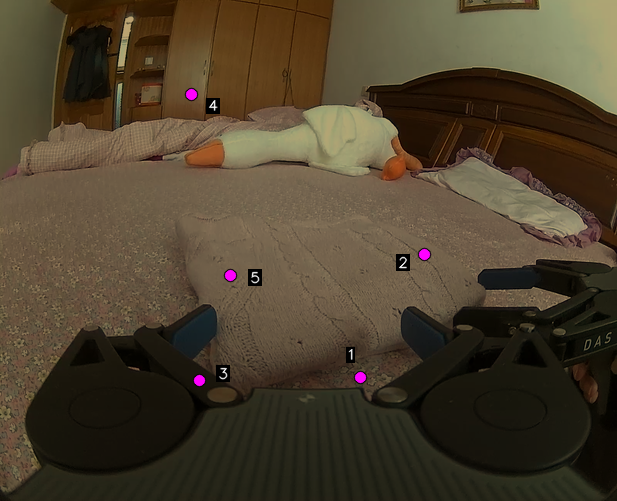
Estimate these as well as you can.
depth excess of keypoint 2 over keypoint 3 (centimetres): 18.2
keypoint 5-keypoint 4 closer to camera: keypoint 5
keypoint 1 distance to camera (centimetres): 17.6
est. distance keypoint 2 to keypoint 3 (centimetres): 22.7
